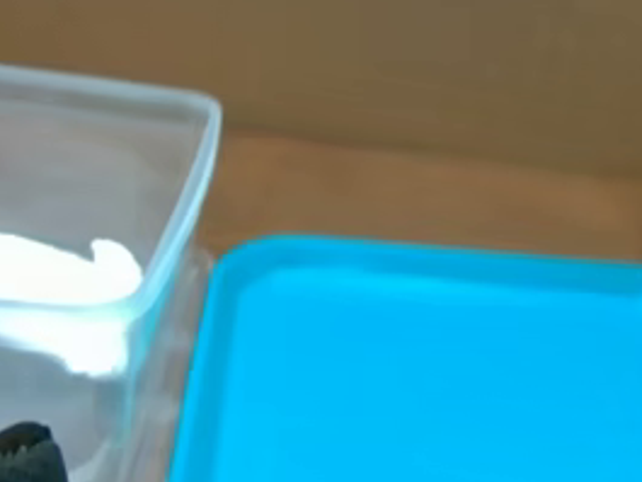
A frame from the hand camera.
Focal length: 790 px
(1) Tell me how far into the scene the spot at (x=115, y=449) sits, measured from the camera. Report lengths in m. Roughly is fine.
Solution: around 0.32 m
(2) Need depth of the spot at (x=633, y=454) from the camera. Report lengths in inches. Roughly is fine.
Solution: around 14 in
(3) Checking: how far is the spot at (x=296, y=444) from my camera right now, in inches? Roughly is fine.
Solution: around 14 in
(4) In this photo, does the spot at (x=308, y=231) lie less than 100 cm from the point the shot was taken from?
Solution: yes
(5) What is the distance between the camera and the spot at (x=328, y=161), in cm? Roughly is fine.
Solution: around 59 cm
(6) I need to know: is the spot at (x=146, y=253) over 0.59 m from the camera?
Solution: no
